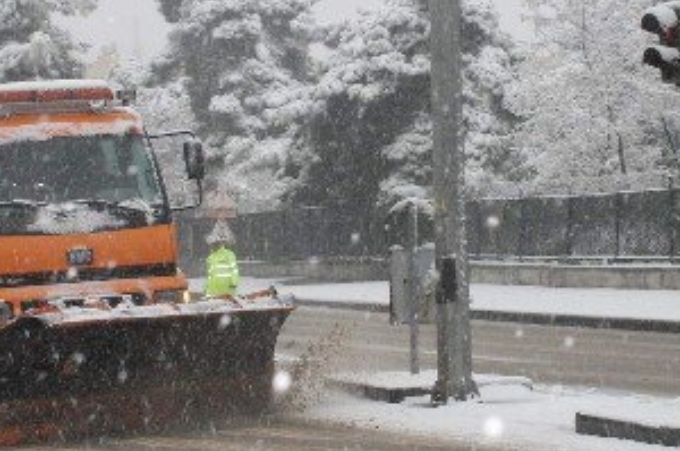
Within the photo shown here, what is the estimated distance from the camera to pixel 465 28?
5562cm

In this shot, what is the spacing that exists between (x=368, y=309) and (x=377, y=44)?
571 inches

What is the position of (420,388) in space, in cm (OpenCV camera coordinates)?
(74, 151, 1737)

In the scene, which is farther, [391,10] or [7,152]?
[391,10]

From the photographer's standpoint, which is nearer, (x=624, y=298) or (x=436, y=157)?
(x=436, y=157)

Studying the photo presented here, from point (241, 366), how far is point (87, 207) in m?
2.02

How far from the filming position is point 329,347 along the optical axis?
25109 mm

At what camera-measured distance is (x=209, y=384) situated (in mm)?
15874

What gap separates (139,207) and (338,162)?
126 ft

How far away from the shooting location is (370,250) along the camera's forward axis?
179 ft

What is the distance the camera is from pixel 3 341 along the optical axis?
1493 cm

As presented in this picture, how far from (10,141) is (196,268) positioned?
51931 millimetres

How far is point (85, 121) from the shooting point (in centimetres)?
1703

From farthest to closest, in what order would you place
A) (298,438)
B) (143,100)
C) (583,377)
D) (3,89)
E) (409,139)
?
(143,100), (409,139), (583,377), (3,89), (298,438)

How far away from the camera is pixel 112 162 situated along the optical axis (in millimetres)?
16973

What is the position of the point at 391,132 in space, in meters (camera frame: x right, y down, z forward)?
(1.47, -2.68, 54.02)

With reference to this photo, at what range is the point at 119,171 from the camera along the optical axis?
55.6 ft

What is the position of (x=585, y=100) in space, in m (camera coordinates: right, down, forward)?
(6.89, -3.49, 52.33)

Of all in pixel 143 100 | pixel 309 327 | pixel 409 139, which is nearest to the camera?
pixel 309 327

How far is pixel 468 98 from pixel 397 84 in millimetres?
2409

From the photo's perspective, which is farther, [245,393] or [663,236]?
[663,236]

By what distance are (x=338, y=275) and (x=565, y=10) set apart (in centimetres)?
1030

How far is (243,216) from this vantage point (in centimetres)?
6451
